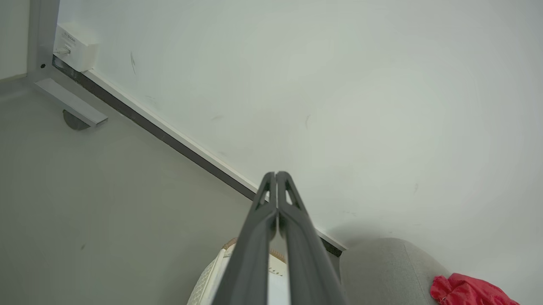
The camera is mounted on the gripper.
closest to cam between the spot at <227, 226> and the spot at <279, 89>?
The spot at <279, 89> is nearer the lens.

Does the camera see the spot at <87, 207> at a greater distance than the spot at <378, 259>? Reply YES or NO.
NO

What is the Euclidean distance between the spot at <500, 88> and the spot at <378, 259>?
Somewhere around 21.5 inches.

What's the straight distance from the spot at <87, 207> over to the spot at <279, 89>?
Approximately 20.8 inches.

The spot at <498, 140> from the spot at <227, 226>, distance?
32.0 inches

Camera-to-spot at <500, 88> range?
About 18.4 inches.

